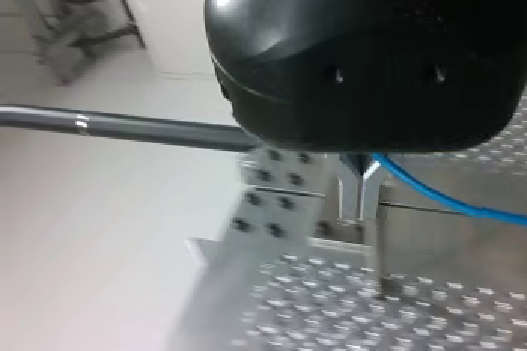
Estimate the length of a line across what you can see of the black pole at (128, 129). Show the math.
Physical span ≈ 2.9 cm
Edges: (127, 140), (130, 116)
Span in the image = √((130 - 127)² + (140 - 116)²) = 24 px
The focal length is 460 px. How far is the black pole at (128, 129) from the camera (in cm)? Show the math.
Distance from the camera = focal length × physical span / span in the image = 460 × 2.9 / 24 = 55.6 cm
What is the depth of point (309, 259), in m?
0.350
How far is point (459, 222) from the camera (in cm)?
36.1
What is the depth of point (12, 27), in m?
2.187
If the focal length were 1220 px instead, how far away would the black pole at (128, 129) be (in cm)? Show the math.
Distance from the camera = focal length × physical span / span in the image = 1220 × 2.9 / 24 = 147.4 cm
